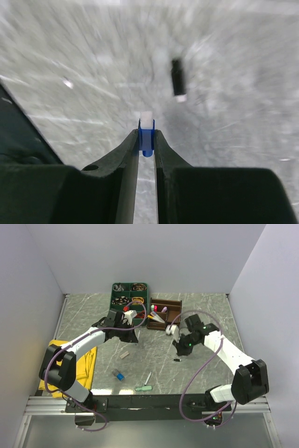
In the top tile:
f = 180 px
What would you say the width of the black cap seen at x=177, y=79 is, in centimetres? Just the number.
1.2
how long is the black cap seen at x=177, y=79
Answer in centimetres. Just the number.
3.5
How far is the black cap seen at x=177, y=79 from where the picture was taken, in centimetres? Just the number.
17.5
